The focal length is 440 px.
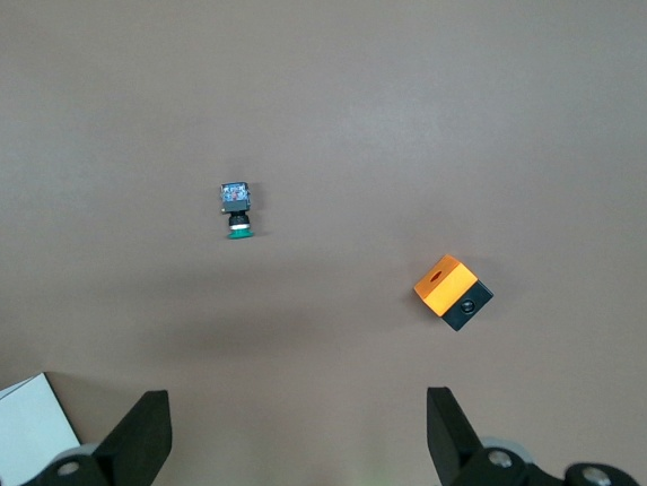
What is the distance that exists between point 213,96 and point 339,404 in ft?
1.637

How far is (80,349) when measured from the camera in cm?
67.7

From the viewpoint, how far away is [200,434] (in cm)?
69.5

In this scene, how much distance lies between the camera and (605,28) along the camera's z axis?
1.968 ft

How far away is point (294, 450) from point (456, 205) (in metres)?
0.458

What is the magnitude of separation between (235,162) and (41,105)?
11.53 inches

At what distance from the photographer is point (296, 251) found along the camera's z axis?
65.2cm

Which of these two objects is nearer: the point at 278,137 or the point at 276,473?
the point at 278,137

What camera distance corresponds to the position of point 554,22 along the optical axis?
600 mm

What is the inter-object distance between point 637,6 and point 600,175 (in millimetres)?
236

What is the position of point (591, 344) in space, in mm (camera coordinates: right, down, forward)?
(411, 155, 663)

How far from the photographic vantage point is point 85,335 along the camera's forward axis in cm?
67.4

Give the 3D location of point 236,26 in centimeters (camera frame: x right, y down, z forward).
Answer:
(-12.2, -30.5, 60.9)

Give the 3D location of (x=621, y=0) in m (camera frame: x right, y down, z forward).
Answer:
(0.415, -0.338, 0.594)

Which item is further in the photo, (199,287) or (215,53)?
(199,287)

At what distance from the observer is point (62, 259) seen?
659mm

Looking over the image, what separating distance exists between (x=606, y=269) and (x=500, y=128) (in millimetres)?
268

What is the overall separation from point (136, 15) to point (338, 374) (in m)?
0.602

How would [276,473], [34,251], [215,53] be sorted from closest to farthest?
[215,53] → [34,251] → [276,473]

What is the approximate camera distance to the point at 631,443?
0.684 m

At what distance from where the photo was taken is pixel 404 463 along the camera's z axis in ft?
2.286

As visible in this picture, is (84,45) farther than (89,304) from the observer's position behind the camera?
No

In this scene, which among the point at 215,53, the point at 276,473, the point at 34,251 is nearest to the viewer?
the point at 215,53
